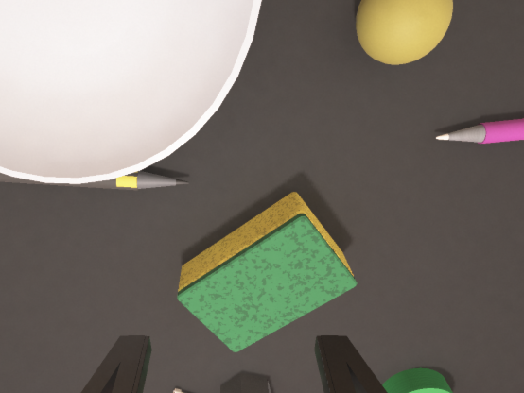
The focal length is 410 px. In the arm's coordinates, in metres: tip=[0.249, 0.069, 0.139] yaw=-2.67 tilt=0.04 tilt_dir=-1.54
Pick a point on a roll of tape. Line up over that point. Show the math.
Roll of tape: pixel (423, 387)
Going straight down, the gripper lands at: (226, 121)
Error right in the image ≈ 0.145 m
Error up in the image ≈ -0.197 m
Image right, in the arm's axes = (cos(yaw), sin(yaw)) = (cos(-2.67), sin(-2.67)) = (-0.891, -0.454)
Image up, in the arm's axes = (-sin(yaw), cos(yaw)) = (0.454, -0.891)
Move = error right × image right + error up × image up = 0.145 × (-0.891, -0.454) + (-0.197) × (0.454, -0.891) = (-0.219, 0.110) m
New position = tip + move = (0.249, 0.069) + (-0.219, 0.110) = (0.030, 0.179) m
Distance to move = √((-0.219)² + 0.110²) = 0.245 m
Lined up already (within 0.02 m)? 0.245 ≥ 0.02, so no
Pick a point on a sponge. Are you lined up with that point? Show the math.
Sponge: pixel (265, 275)
Going straight down, the gripper lands at: (226, 121)
Error right in the image ≈ 0.021 m
Error up in the image ≈ -0.080 m
Image right, in the arm's axes = (cos(yaw), sin(yaw)) = (cos(-2.67), sin(-2.67)) = (-0.891, -0.454)
Image up, in the arm's axes = (-sin(yaw), cos(yaw)) = (0.454, -0.891)
Move = error right × image right + error up × image up = 0.021 × (-0.891, -0.454) + (-0.080) × (0.454, -0.891) = (-0.055, 0.062) m
New position = tip + move = (0.249, 0.069) + (-0.055, 0.062) = (0.194, 0.131) m
Distance to move = √((-0.055)² + 0.062²) = 0.083 m
Lined up (within 0.02 m)? 0.083 ≥ 0.02, so no
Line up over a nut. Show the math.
Nut: pixel (247, 392)
Going straight down, the gripper lands at: (226, 121)
Error right in the image ≈ 0.014 m
Error up in the image ≈ -0.201 m
Image right, in the arm's axes = (cos(yaw), sin(yaw)) = (cos(-2.67), sin(-2.67)) = (-0.891, -0.454)
Image up, in the arm's axes = (-sin(yaw), cos(yaw)) = (0.454, -0.891)
Move = error right × image right + error up × image up = 0.014 × (-0.891, -0.454) + (-0.201) × (0.454, -0.891) = (-0.104, 0.173) m
New position = tip + move = (0.249, 0.069) + (-0.104, 0.173) = (0.145, 0.242) m
Distance to move = √((-0.104)² + 0.173²) = 0.202 m
Lined up already (within 0.02 m)? 0.202 ≥ 0.02, so no
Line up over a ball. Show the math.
Ball: pixel (402, 26)
Going straight down, the gripper lands at: (226, 121)
Error right in the image ≈ 0.073 m
Error up in the image ≈ 0.048 m
Image right, in the arm's axes = (cos(yaw), sin(yaw)) = (cos(-2.67), sin(-2.67)) = (-0.891, -0.454)
Image up, in the arm's axes = (-sin(yaw), cos(yaw)) = (0.454, -0.891)
Move = error right × image right + error up × image up = 0.073 × (-0.891, -0.454) + 0.048 × (0.454, -0.891) = (-0.043, -0.076) m
New position = tip + move = (0.249, 0.069) + (-0.043, -0.076) = (0.206, -0.007) m
Distance to move = √((-0.043)² + (-0.076)²) = 0.087 m
Lined up already (within 0.02 m)? 0.087 ≥ 0.02, so no
